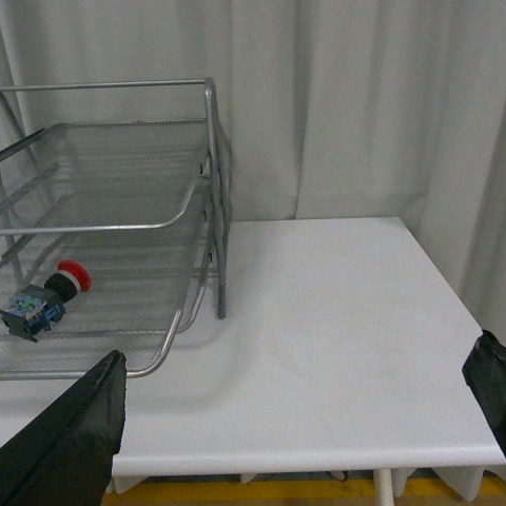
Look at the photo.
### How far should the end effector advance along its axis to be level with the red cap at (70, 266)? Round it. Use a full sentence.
Only counting the approach direction, the red cap at (70, 266) is forward of the fingertip plane by 27 centimetres.

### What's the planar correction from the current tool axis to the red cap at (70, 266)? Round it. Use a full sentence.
To line the gripper up with the red cap at (70, 266) in its own frame, it should move 18 centimetres left and 14 centimetres down.

